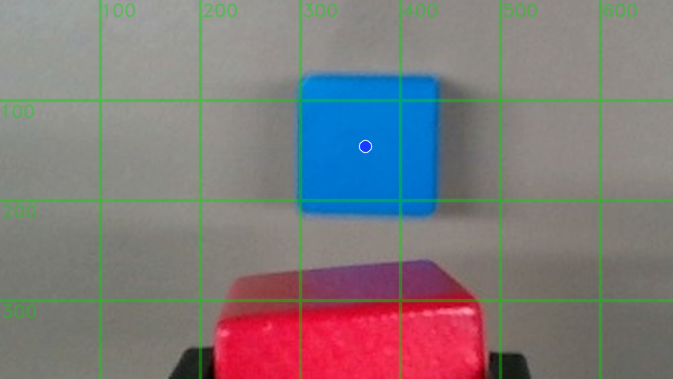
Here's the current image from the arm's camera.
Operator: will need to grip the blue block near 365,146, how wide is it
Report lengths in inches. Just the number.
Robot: 1.8
